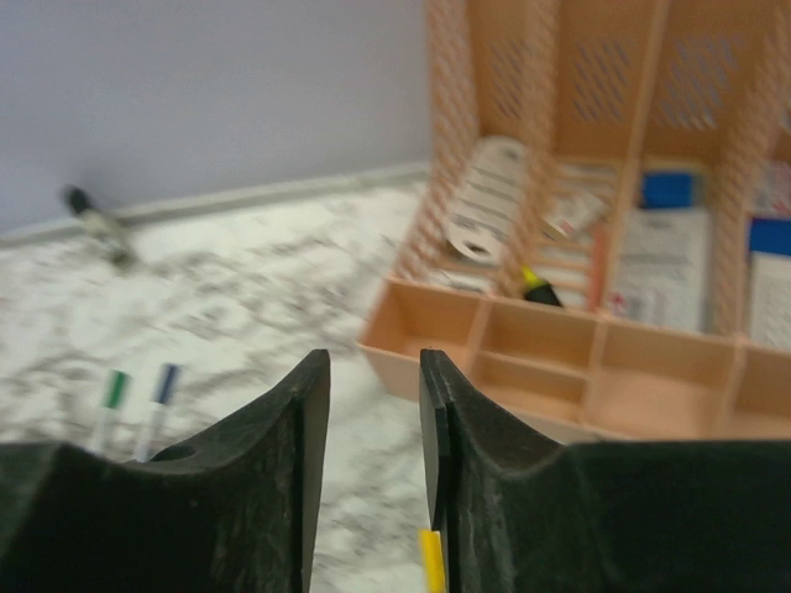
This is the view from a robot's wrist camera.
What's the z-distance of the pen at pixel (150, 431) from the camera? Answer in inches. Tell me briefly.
18.1 inches from the camera.

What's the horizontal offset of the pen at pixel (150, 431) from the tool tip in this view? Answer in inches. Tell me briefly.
Roughly 9.0 inches to the left for the pen at pixel (150, 431).

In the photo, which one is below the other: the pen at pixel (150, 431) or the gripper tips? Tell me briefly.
In the photo, the pen at pixel (150, 431) is below the gripper tips.

